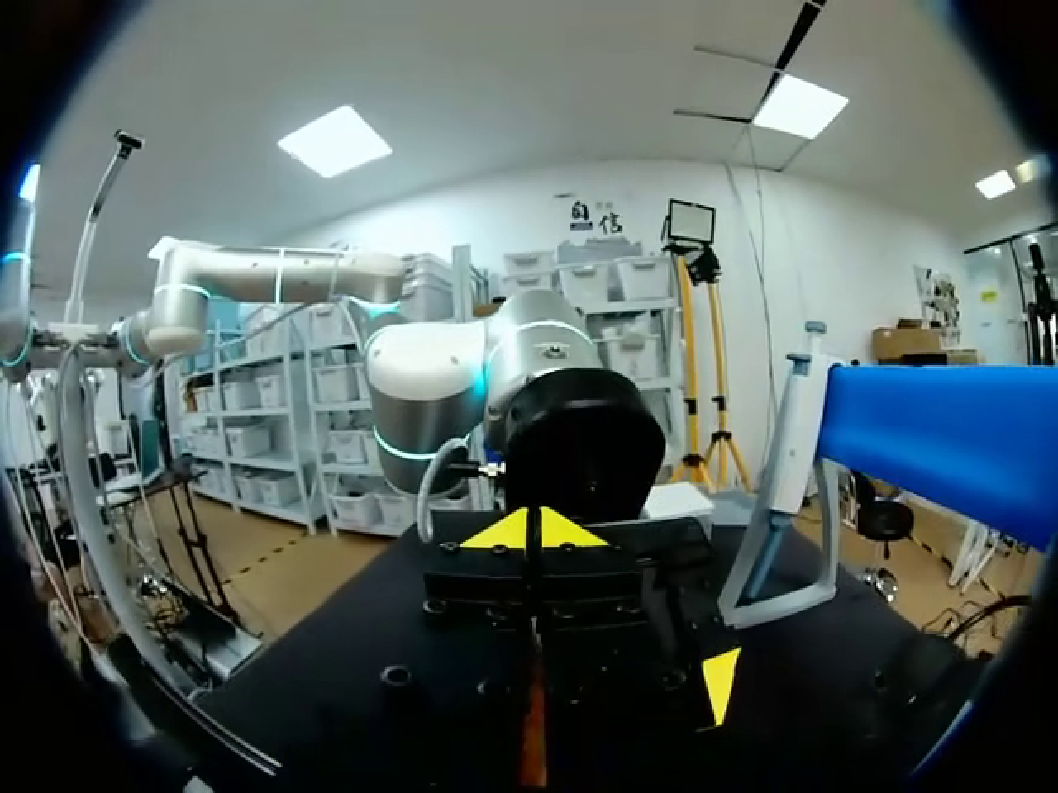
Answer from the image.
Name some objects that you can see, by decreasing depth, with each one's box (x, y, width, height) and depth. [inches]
1. white storage bin: [225, 425, 46, 33], 90.1 in
2. white storage bin: [233, 472, 28, 32], 87.8 in
3. white storage bin: [256, 474, 43, 33], 86.3 in
4. white storage bin: [222, 380, 39, 31], 84.5 in
5. white storage bin: [327, 430, 40, 34], 81.4 in
6. white storage bin: [256, 373, 30, 35], 80.7 in
7. white storage bin: [314, 365, 45, 38], 78.6 in
8. white storage bin: [375, 491, 40, 43], 78.2 in
9. white storage bin: [309, 304, 43, 43], 77.9 in
10. white storage bin: [331, 492, 51, 37], 77.8 in
11. white storage bin: [503, 273, 49, 24], 75.9 in
12. white storage bin: [504, 251, 51, 25], 75.7 in
13. white storage bin: [430, 492, 41, 20], 75.2 in
14. white storage bin: [559, 264, 51, 43], 71.8 in
15. white storage bin: [602, 330, 59, 50], 68.7 in
16. white storage bin: [617, 258, 56, 43], 68.6 in
17. yellow tripod: [670, 248, 81, 243], 63.3 in

